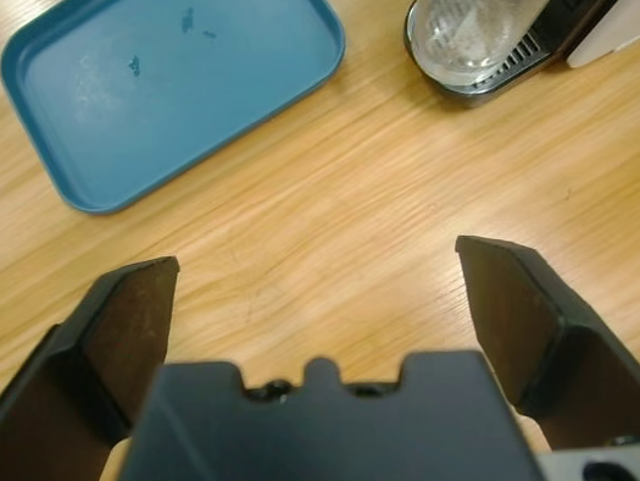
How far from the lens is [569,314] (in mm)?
73

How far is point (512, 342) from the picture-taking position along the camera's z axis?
8.9 cm

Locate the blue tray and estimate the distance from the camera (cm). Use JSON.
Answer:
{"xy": [168, 77], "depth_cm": 28.8}

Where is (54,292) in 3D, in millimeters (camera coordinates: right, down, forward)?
(-196, 38, 262)

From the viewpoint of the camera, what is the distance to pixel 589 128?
0.268 meters

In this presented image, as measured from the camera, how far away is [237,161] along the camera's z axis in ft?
0.902

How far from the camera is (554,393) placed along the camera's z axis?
3.08 inches

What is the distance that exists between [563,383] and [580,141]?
252 mm

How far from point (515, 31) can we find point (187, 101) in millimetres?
218

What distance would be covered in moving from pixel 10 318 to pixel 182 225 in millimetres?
146

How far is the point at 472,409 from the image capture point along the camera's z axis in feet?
0.155

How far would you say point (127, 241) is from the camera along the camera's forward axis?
267 mm

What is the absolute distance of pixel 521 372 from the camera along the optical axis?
8.4 centimetres

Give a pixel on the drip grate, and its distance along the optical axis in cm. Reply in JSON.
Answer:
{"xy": [504, 70], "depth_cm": 25.3}

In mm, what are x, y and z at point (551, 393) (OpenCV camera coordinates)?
(52, 34, 79)

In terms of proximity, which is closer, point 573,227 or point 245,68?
point 573,227

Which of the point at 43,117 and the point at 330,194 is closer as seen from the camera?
the point at 330,194

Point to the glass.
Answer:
(473, 21)

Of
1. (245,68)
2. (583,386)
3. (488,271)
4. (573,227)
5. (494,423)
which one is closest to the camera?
(494,423)

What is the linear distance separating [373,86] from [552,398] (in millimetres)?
251
